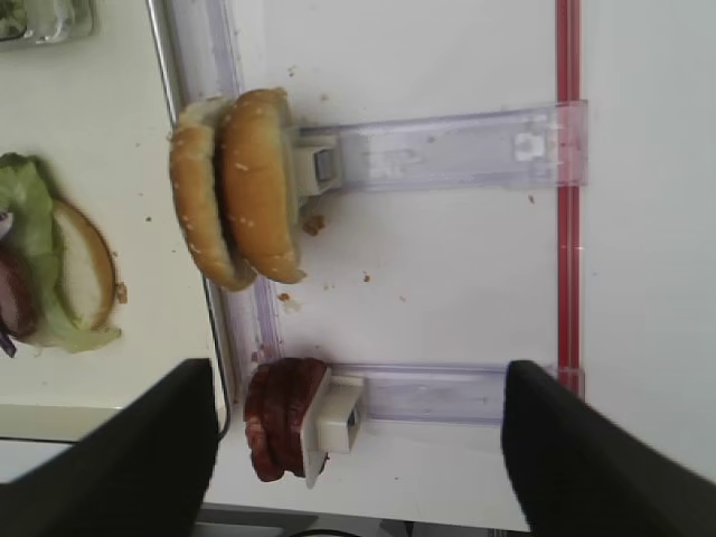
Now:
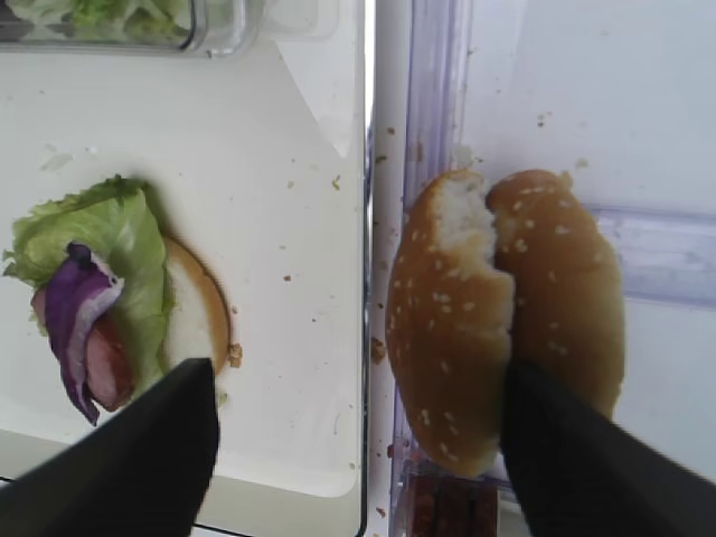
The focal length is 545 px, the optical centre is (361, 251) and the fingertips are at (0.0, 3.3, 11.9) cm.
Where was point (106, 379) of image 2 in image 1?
[9, 301]
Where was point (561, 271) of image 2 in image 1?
[240, 121]
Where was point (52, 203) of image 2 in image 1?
out of view
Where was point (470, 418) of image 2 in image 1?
[196, 215]
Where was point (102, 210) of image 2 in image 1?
[1, 178]
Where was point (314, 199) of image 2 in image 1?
[156, 153]
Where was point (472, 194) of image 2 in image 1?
[212, 102]
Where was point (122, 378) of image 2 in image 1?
[21, 297]
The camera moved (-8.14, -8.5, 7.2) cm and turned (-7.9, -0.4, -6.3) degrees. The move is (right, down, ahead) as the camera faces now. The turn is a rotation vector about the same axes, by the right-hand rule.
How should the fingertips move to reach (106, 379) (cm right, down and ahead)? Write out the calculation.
Match in image 1: (9, 301)
Lens distortion: small
Corrected for the turn = (9, 301) rotated by (7.9, 0.4, 6.3) degrees = (15, 187)
Parallax in y = 187 − 379 = -192 px
Pixels from centre = 187 − 251 = -64 px
Depth = (focal length × move down − pixels from centre × move ahead) ÷ parallax = (545 × (-8.5) − (-64) × 7.2) ÷ (-192) = (-4632.5 − (-460.8)) ÷ (-192) = -4171.7 ÷ (-192) = 21.7 cm
Right of the camera ≈ -10.0 cm
Down from the camera ≈ 5.1 cm
From the fingertips = (right, down, depth) − fingertips = (-10.0, 5.1, 21.7) − (0.0, 3.3, 11.9) = (-10.0, 1.8, 9.8) cm
Between the fingers? no
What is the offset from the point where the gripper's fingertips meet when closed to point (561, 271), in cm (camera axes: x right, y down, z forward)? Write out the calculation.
Match in image 1: (240, 121)
Lens distortion: small
Corrected for the turn = (240, 121) rotated by (7.9, 0.4, 6.3) degrees = (258, 26)
Parallax in x = 258 − 561 = -303 px
Pixels from centre = 258 − 361 = -103 px
Depth = (focal length × move right − pixels from centre × move ahead) ÷ parallax = (545 × (-8.14) − (-103) × 7.2) ÷ (-303) = (-4436.3 − (-741.6)) ÷ (-303) = -3694.7 ÷ (-303) = 12.2 cm
Right of the camera = (x − centre x) × depth ÷ focal length = (561 − 361) × 12.2 ÷ 545 = 4.5 cm
Down from the camera = (y − centre y) × depth ÷ focal length = (271 − 251) × 12.2 ÷ 545 = 0.4 cm
From the fingertips = (right, down, depth) − fingertips = (4.5, 0.4, 12.2) − (0.0, 3.3, 11.9) = (4.5, -2.9, 0.3) cm
Between the fingers? no
